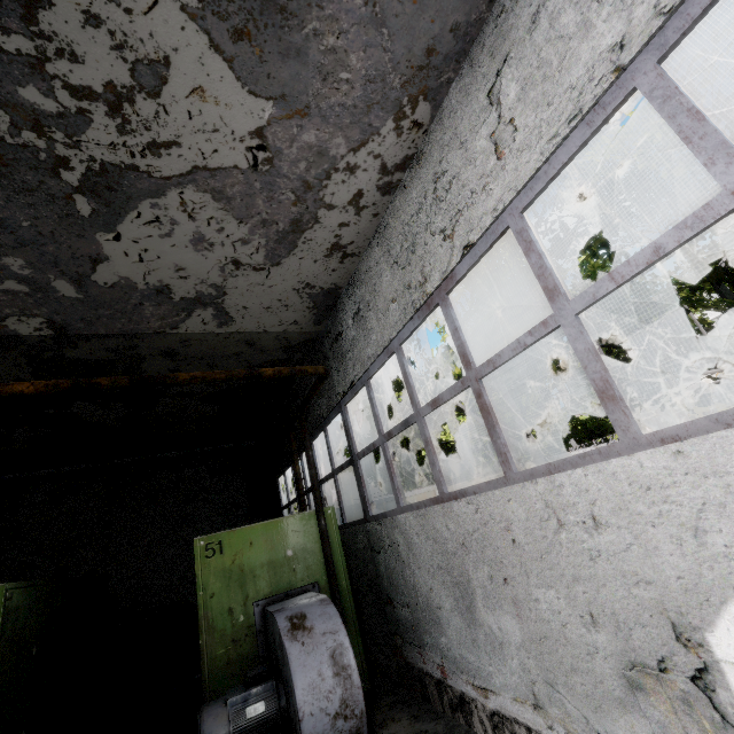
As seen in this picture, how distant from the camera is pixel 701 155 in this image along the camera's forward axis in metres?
2.31

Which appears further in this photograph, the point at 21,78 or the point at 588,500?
the point at 21,78

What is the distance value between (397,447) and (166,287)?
19537mm

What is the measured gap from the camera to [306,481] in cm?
1086

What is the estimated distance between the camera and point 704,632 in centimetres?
240

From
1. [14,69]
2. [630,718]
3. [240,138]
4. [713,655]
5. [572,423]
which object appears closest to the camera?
[713,655]

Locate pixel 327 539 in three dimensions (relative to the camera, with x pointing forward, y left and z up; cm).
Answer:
(518, 56, -243)

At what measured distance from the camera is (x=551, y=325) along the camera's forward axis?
332 cm

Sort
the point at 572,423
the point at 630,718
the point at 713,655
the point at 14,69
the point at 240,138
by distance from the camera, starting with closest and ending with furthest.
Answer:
the point at 713,655, the point at 630,718, the point at 14,69, the point at 240,138, the point at 572,423

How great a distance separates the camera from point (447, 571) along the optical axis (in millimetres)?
4832

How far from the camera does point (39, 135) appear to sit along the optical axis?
3701 millimetres

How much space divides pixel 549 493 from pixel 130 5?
18.1ft

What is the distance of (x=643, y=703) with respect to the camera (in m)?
2.76

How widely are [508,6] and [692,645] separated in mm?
5462

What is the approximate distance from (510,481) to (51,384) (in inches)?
181

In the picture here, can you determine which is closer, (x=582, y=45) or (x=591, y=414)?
(x=582, y=45)

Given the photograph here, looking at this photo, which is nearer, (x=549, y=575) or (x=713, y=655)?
(x=713, y=655)

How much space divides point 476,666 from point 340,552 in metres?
2.23

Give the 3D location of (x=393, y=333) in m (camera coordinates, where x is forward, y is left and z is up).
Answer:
(5.72, -0.42, 0.53)

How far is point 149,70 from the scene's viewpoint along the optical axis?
344cm

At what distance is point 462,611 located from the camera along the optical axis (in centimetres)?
460

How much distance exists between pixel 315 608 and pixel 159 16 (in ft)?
19.8

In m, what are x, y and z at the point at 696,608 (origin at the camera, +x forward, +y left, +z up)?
(2.43, -2.18, -1.60)
